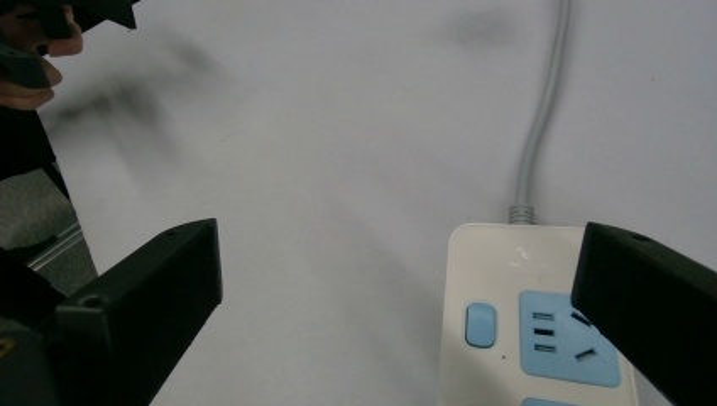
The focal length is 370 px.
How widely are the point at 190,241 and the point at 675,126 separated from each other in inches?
10.28

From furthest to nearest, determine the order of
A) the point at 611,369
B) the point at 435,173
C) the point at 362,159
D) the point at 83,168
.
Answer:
1. the point at 83,168
2. the point at 362,159
3. the point at 435,173
4. the point at 611,369

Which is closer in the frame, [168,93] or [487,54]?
[487,54]

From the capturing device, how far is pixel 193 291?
7.7 centimetres

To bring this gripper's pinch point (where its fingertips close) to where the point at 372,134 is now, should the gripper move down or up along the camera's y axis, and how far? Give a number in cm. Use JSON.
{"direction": "up", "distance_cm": 5.6}

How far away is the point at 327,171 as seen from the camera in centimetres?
25.8

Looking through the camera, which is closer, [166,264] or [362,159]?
[166,264]

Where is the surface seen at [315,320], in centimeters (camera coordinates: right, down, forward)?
(-2.4, 6.5, 20.4)

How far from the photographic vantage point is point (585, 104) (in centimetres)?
23.4

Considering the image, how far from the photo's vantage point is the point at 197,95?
0.347 m

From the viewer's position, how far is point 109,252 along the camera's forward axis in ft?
0.880

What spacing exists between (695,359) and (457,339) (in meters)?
0.098

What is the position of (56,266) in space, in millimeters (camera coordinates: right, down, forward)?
(-1128, 239, 1366)

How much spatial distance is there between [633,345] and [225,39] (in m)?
0.423

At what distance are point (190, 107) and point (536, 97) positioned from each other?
0.957 ft

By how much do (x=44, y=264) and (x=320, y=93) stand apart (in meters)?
1.617

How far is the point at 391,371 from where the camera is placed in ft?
0.592

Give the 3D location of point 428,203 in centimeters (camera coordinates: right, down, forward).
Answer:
(4.3, 0.1, 22.5)

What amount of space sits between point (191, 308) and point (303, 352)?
13.3cm

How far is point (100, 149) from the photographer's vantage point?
0.339 m

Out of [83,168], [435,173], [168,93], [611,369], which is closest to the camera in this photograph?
[611,369]

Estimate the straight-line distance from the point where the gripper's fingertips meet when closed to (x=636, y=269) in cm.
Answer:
6.2

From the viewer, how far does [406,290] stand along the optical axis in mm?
200

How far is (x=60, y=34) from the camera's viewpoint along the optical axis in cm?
30.0

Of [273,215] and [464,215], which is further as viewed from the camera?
[273,215]

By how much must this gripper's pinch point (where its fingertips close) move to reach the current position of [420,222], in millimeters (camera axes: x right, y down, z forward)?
(28, 5, 107)

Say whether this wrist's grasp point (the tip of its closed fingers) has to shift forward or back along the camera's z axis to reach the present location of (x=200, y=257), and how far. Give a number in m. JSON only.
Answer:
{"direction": "back", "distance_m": 0.031}
